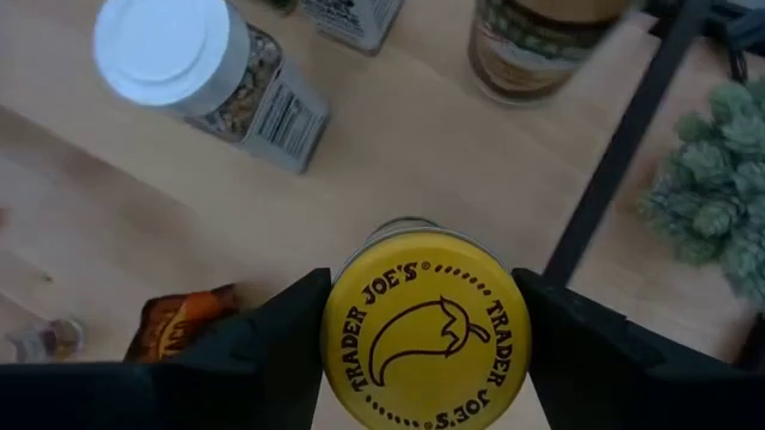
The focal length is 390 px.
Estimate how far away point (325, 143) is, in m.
0.218
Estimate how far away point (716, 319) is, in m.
0.327
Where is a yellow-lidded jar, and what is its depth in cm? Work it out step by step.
Location: (426, 329)
Endpoints: (323, 324), (528, 324)
Size in pixels = 528 - 323 = 205 px
True size ~ 4.4 cm
Distance from the camera = focal length * true size / size in pixels = 390 * 4.4 / 205 = 8.4 cm
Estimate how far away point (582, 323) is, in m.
0.071
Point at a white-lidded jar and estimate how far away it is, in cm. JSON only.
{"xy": [187, 61], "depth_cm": 11.4}
